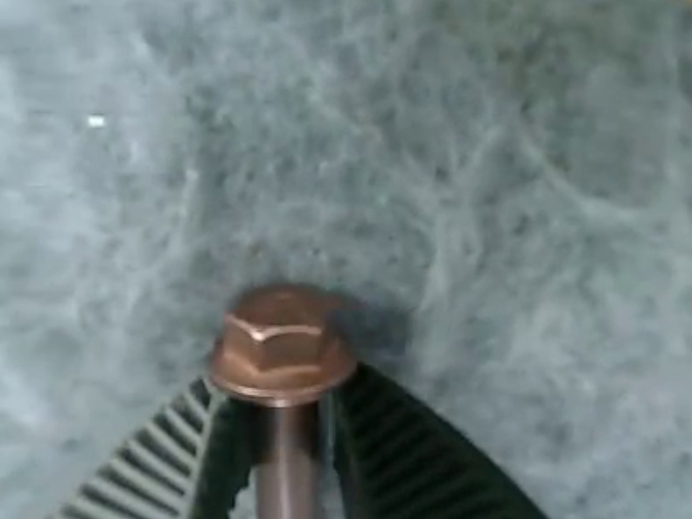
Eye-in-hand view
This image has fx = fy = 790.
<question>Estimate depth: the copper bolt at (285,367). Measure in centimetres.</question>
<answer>11.0</answer>
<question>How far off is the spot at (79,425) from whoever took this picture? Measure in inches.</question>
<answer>4.8</answer>
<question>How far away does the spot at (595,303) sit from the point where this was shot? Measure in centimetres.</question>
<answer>12.1</answer>
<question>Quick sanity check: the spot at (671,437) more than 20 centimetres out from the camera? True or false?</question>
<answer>False.</answer>
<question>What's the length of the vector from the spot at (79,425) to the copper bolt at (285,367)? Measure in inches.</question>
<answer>1.4</answer>
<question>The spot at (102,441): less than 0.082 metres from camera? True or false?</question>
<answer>False.</answer>
